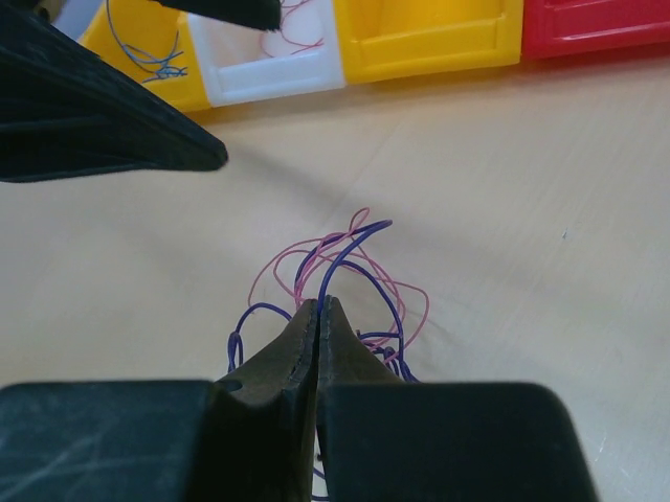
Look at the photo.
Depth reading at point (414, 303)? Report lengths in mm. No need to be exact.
about 243 millimetres

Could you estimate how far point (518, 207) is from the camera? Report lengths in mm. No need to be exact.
about 247 millimetres

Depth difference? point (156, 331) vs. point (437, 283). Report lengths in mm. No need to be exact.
about 54 millimetres

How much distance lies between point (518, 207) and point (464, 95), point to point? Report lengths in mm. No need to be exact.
about 101 millimetres

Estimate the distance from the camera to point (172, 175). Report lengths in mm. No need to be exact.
about 365 millimetres

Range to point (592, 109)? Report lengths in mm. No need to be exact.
about 258 millimetres

